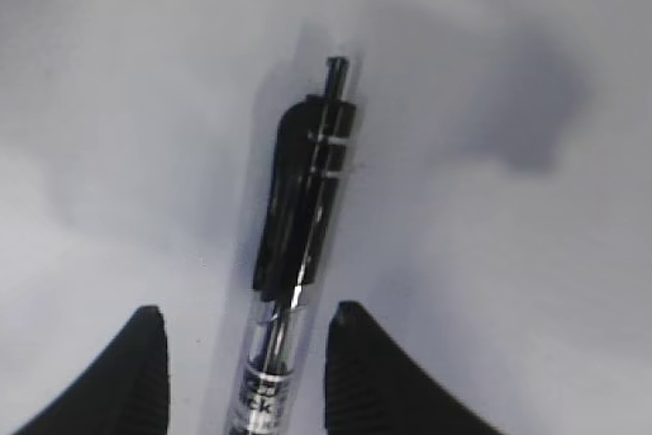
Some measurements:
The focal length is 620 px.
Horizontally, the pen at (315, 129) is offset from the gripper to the right.
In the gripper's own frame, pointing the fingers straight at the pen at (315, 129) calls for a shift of 2 cm right and 3 cm up.
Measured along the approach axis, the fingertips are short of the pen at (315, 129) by 3 cm.
